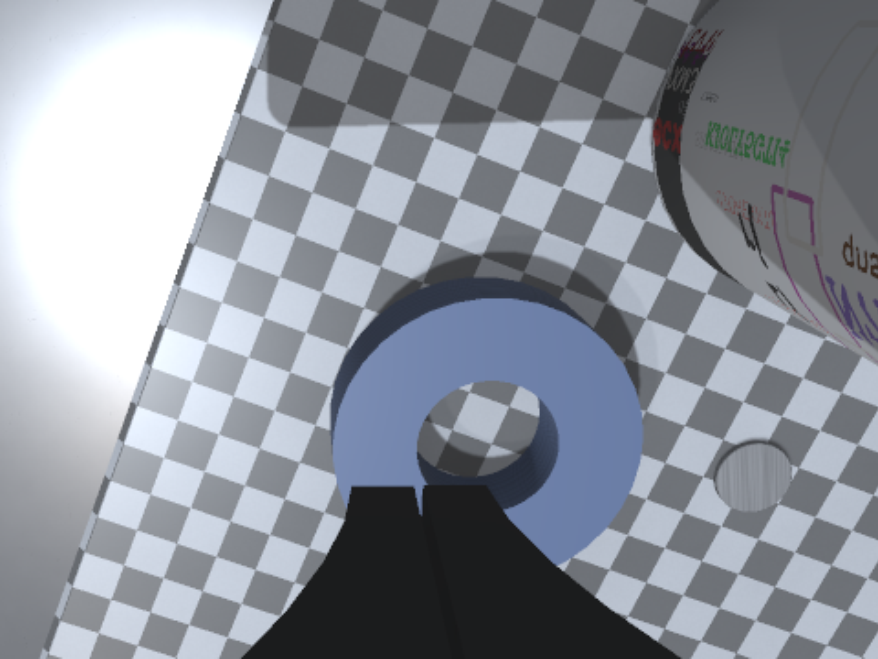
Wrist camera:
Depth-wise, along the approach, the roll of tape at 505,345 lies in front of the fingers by 11.2 centimeters.
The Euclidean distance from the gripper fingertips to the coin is 17.6 centimeters.
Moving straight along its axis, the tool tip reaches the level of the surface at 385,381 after 11.0 centimeters.
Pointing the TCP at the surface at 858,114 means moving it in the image up.
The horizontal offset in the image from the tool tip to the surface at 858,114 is 6.7 centimeters right.
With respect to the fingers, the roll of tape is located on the right.
